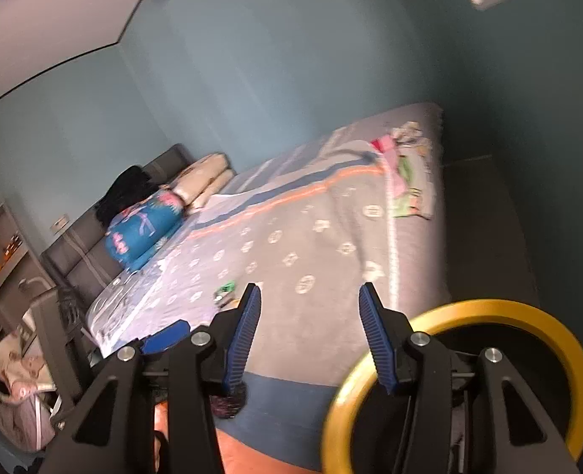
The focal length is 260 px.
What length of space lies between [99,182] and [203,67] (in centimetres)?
141.1

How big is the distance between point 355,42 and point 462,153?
3.238 feet

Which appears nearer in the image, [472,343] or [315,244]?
[472,343]

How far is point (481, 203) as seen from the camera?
3.376ft

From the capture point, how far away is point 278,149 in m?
2.028

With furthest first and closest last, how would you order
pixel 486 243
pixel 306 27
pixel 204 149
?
pixel 204 149, pixel 306 27, pixel 486 243

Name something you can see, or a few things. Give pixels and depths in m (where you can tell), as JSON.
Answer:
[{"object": "blue flowered pillow", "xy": [145, 231], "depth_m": 1.571}, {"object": "bin", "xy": [562, 337]}, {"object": "folded floral cloth", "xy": [405, 184], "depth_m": 0.612}]

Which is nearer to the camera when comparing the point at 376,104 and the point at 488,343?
the point at 488,343

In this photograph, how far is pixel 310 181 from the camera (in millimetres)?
940

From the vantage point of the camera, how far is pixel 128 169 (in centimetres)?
166.3

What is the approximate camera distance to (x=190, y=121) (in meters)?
2.254

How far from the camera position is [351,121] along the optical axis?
1592 millimetres

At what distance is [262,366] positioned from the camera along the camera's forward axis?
0.420m

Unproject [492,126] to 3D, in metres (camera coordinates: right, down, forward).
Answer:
(1.057, -0.576, 0.967)

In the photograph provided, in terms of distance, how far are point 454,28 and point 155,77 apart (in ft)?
8.659

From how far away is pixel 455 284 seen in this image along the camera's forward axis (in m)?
0.830

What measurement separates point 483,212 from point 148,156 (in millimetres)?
2880

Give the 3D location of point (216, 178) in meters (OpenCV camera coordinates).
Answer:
(-0.660, -0.501, 2.173)
